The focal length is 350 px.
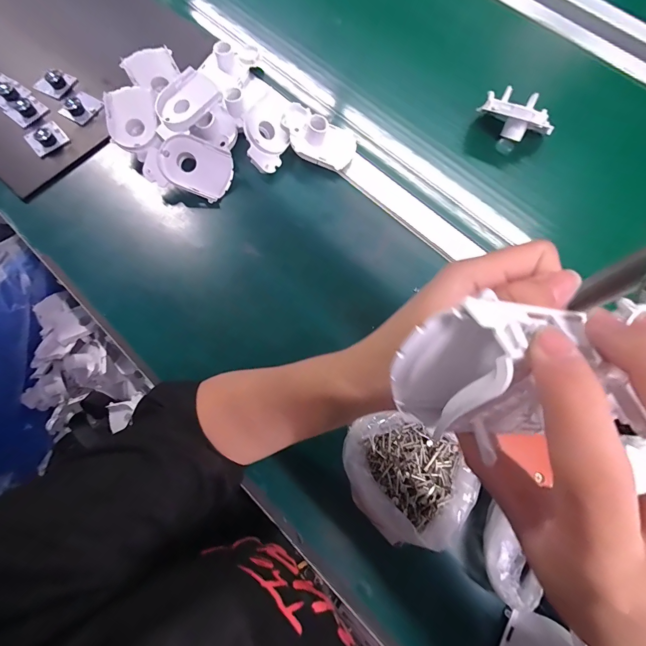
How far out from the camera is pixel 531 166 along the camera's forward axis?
49.9cm

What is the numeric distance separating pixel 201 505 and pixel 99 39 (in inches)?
42.60

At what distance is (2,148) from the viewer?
464 millimetres

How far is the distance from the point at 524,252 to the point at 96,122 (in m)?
0.575

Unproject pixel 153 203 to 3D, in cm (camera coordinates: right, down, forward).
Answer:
(-22.7, -16.1, 47.1)

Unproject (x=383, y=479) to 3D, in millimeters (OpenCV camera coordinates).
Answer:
(50, 130, 292)

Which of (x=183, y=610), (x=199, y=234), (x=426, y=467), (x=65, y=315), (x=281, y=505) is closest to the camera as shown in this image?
(x=183, y=610)

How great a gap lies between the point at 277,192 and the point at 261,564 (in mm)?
411

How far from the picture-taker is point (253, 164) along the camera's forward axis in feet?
1.501

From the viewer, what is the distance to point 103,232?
0.441 metres

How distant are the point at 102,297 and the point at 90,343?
31.5 centimetres

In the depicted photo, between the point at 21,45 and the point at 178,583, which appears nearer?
the point at 178,583

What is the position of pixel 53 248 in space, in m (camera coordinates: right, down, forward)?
(-0.332, -0.091, 0.433)

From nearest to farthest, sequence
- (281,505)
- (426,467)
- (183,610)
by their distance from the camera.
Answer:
(183,610) < (426,467) < (281,505)

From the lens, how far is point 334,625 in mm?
236

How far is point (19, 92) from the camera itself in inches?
19.23

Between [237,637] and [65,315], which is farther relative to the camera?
[65,315]

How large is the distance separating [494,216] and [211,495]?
1.504 ft

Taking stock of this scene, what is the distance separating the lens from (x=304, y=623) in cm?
22.5

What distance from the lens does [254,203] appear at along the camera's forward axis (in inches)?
18.43

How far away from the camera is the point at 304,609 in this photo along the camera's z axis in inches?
9.18

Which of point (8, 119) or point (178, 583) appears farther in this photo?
point (8, 119)

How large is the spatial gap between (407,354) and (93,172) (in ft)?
1.729
